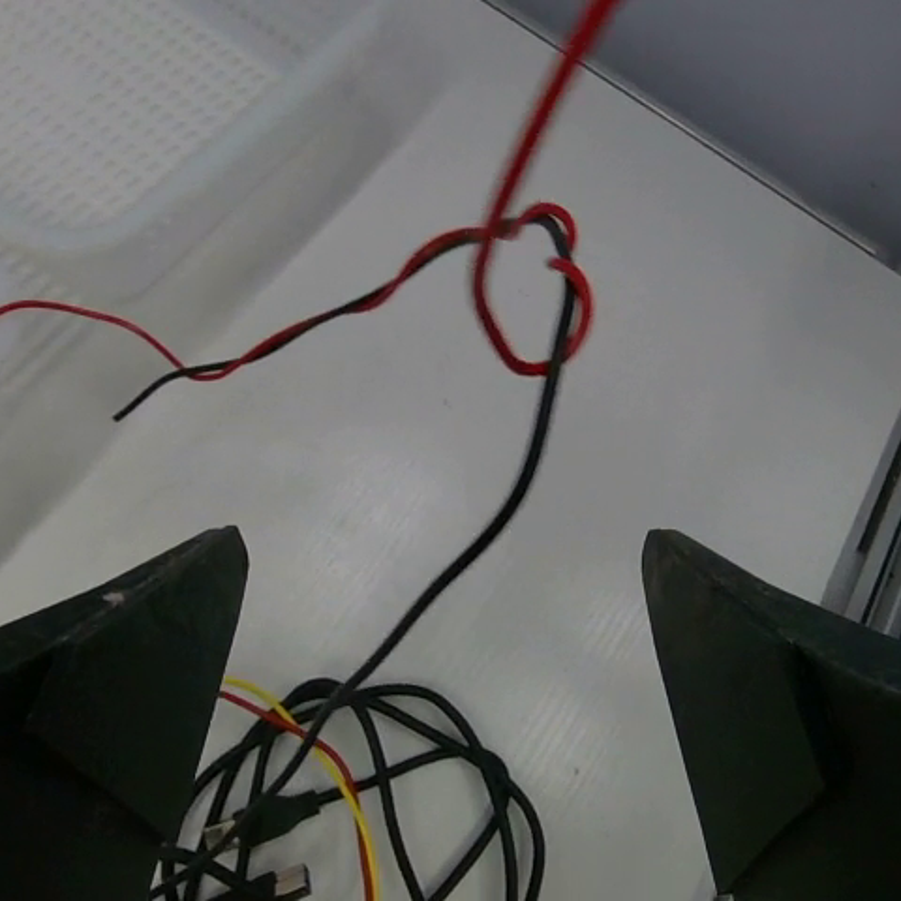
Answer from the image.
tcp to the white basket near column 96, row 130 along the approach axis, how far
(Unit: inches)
~13.1 in
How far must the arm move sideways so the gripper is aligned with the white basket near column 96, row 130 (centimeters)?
left 21.0 cm
